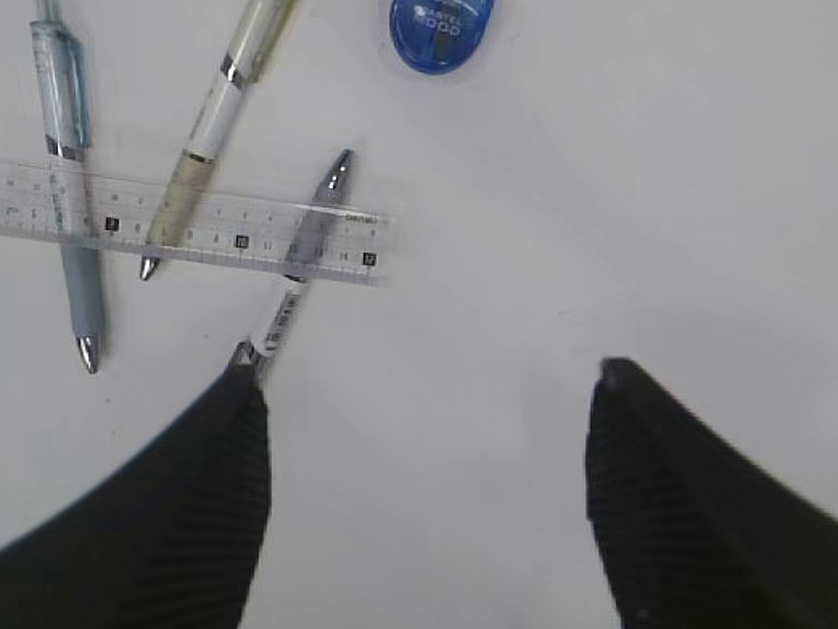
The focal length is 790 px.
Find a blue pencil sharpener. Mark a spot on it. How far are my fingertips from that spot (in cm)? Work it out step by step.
Where the fingertips would meet: at (424, 384), depth ≈ 12.1 cm
Blue pencil sharpener: at (441, 16), depth ≈ 29.0 cm
Ahead = object depth - fingertip depth = 29.0 - 12.1 = 16.9 cm
Right of the fingertips ≈ 0.5 cm
Down from the fingertips ≈ -10.0 cm
Straight-line distance = √(ahead² + right² + down²) = √(16.9² + 0.5² + (-10.0)²) = 19.6 cm
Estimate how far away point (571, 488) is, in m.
0.333
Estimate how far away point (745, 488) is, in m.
0.082
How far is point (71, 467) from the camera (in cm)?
33.4
